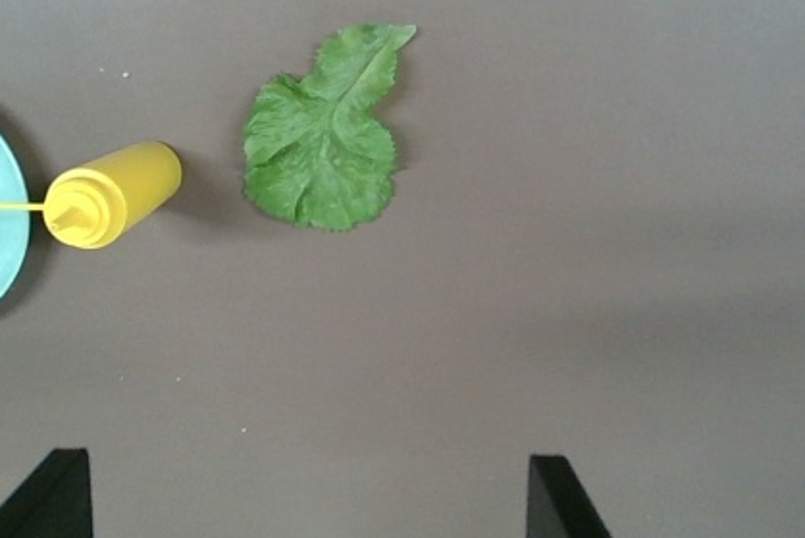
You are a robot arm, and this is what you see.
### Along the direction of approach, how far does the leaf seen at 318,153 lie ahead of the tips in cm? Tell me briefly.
About 39.4 centimeters.

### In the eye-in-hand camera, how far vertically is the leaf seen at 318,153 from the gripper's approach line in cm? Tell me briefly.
A correction of 4.9 centimeters up.

